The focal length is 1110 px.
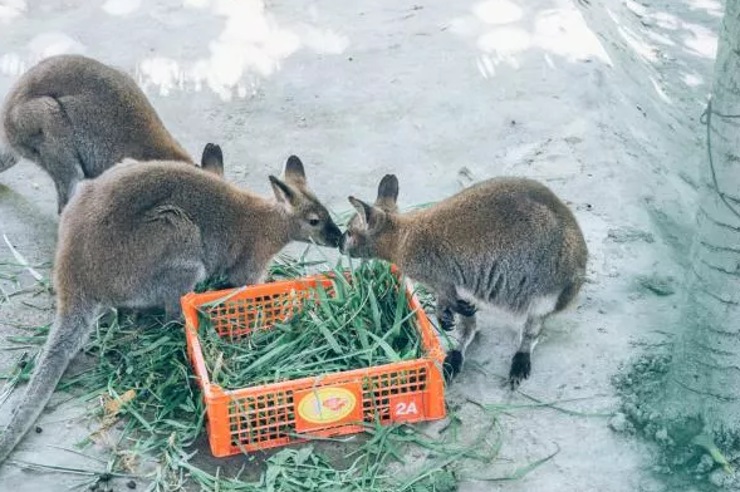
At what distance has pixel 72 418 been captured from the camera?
14.6 feet

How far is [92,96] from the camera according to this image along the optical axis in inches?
220

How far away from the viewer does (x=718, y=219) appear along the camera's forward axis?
390 cm

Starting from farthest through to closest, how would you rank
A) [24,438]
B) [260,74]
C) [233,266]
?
1. [260,74]
2. [233,266]
3. [24,438]

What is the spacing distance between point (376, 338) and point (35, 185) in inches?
100

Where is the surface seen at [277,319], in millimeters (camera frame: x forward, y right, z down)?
(4887, -406, 321)

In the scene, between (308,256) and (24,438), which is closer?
(24,438)

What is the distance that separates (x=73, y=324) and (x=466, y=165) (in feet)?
8.07

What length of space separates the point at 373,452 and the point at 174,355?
1003 mm

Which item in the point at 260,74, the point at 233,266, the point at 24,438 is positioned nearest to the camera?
the point at 24,438

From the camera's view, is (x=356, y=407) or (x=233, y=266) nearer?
(x=356, y=407)

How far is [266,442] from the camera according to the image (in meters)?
4.33

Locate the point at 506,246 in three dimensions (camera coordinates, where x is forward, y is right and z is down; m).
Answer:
(4.58, 0.56, 0.00)

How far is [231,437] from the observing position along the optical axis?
4.28 metres

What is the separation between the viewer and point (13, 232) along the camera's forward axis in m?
5.70

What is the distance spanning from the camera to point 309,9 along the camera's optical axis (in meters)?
7.60

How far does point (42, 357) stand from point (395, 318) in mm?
1449

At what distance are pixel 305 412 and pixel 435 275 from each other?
2.92 feet

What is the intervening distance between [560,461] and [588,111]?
278 cm

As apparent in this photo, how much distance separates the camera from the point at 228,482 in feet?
13.4

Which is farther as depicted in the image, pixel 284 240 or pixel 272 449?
pixel 284 240

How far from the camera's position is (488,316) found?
513cm

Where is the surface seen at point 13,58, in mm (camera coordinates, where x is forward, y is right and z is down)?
(6954, -2226, -1172)
